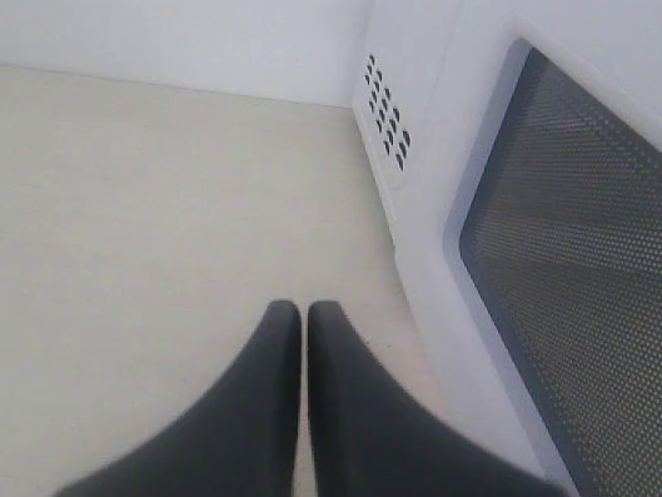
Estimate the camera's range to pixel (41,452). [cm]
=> From the viewpoint of this photo, pixel (41,452) is 29.3 cm away.
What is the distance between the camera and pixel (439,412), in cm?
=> The z-distance from the camera to pixel (439,412) is 35.5 cm.
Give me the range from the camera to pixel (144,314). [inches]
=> Measured from the camera, pixel (144,314) is 14.7 in away.
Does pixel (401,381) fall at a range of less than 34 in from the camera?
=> Yes
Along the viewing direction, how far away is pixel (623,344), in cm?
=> From where the picture was taken, pixel (623,344) is about 22.3 cm away.
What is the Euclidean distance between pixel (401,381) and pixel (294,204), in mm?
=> The 3D distance between pixel (401,381) and pixel (294,204) comes to 186 mm.
